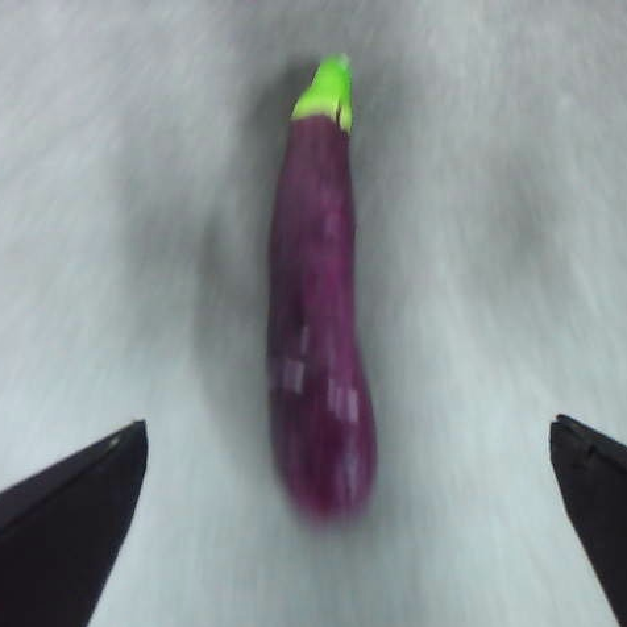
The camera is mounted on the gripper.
(1) Sideways move to line up with the eggplant at column 319, row 395, please. Measure in millimeters.
Solution: Left by 11 millimetres.
(2) Robot, how far forward along the gripper's axis is the eggplant at column 319, row 395 from your fingertips in millimeters?
Solution: 68 millimetres.
